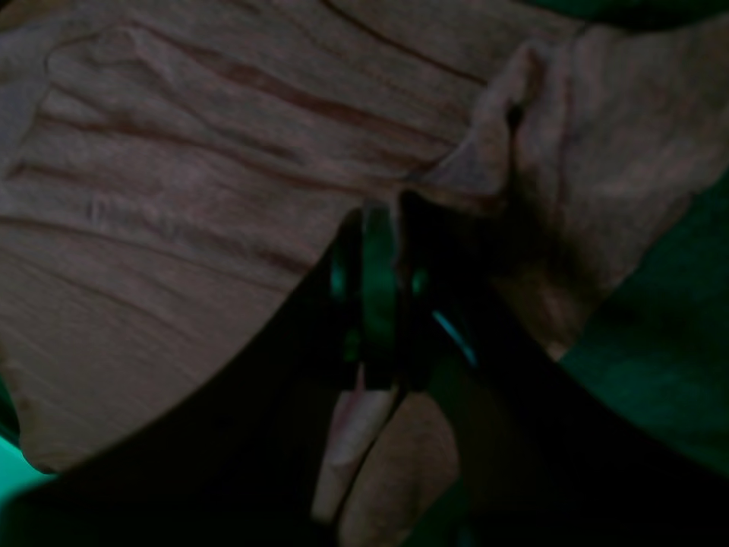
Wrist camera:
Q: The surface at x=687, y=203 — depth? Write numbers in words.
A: nine centimetres
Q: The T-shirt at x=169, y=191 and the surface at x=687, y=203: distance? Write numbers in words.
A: seventeen centimetres
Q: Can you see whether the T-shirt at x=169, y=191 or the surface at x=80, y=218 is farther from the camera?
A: the surface at x=80, y=218
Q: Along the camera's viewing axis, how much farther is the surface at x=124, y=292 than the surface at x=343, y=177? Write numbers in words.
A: ten centimetres
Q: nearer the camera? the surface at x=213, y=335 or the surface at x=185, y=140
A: the surface at x=185, y=140
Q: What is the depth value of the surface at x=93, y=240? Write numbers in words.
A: twenty-one centimetres
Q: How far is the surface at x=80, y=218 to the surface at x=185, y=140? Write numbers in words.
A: ten centimetres
